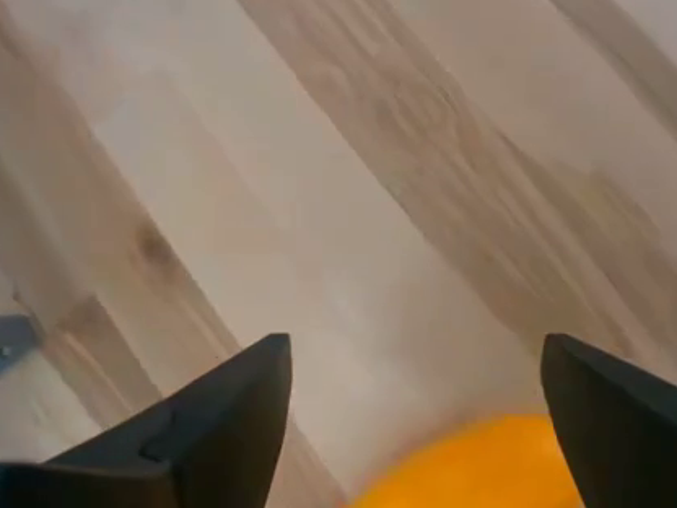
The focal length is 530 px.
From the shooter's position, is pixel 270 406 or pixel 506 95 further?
pixel 506 95

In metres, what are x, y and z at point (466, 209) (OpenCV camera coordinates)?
(0.048, -0.017, 0.196)

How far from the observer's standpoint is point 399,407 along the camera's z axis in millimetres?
199

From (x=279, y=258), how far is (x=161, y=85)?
0.09 metres

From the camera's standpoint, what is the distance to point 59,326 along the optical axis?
9.76 inches

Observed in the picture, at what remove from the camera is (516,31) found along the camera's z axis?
193mm

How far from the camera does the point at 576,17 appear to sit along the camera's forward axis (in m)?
0.19

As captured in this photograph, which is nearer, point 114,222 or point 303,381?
point 303,381

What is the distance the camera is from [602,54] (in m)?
0.18

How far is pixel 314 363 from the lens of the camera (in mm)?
210

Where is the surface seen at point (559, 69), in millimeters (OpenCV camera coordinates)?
(81, -68, 188)

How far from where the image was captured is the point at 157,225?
0.771 feet

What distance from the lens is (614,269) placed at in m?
0.18

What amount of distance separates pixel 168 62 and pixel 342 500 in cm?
19.8

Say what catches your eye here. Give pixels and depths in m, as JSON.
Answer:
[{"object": "long orange-yellow fruit", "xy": [480, 487], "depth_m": 0.150}]

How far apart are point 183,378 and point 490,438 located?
0.13 m

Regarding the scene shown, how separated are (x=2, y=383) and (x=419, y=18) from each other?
0.812 ft

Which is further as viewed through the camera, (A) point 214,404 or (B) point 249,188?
(B) point 249,188
